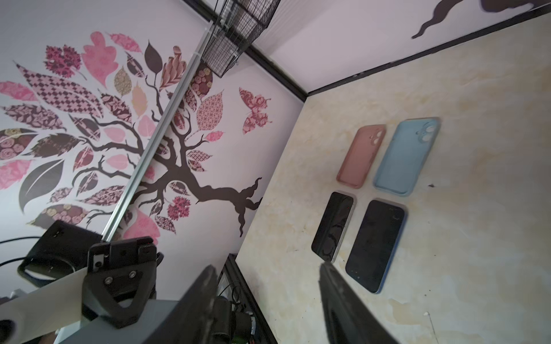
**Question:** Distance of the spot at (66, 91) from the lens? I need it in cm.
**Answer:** It's 56.6 centimeters away.

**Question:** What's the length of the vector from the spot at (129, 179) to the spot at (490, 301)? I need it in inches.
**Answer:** It comes to 32.2 inches.

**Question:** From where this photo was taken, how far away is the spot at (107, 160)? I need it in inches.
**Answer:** The depth is 24.4 inches.

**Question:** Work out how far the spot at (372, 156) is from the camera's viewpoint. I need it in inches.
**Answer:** It's roughly 17.3 inches from the lens.

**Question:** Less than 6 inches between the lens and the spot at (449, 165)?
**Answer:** no

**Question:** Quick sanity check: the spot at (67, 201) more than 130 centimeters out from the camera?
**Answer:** no

